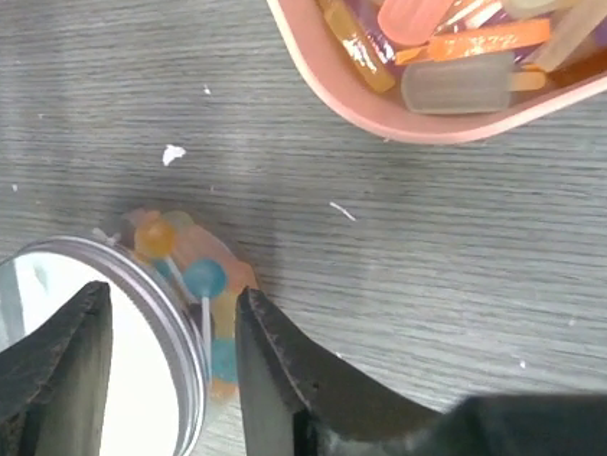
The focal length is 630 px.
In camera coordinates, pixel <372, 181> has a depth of 20 centimeters.
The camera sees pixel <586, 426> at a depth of 4 centimeters.
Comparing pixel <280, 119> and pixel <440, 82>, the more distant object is pixel <280, 119>.
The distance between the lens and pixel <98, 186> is 24 centimeters.
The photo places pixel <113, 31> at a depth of 22 centimeters.
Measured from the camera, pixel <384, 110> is 17 centimeters away.
